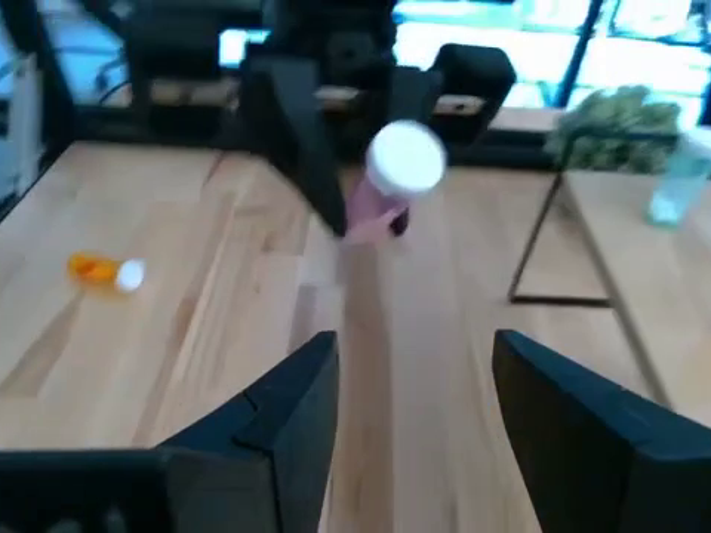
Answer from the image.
From where this photo was taken, how far away is pixel 591,199?
A) 33 centimetres
B) 22 centimetres
A)
Is the separation between pixel 473,218 and the camera under 81 centimetres?
A) No
B) Yes
B)
ok so pixel 382,70 and pixel 548,166, which one is further away from the camera in this shot
A) pixel 548,166
B) pixel 382,70
A)
Does pixel 382,190 fall at a range of less than 7 centimetres from the camera?
A) No
B) Yes
A)
i need the depth for pixel 471,57
A) 24 centimetres
B) 94 centimetres
C) 48 centimetres
D) 12 centimetres
A)
Pixel 119,197 is how far from the camera?
A) 54 centimetres
B) 92 centimetres
A)
If you stretched a string from pixel 382,70 straight to pixel 473,218, how long would it be?
A) 35 centimetres
B) 18 centimetres
C) 69 centimetres
A)
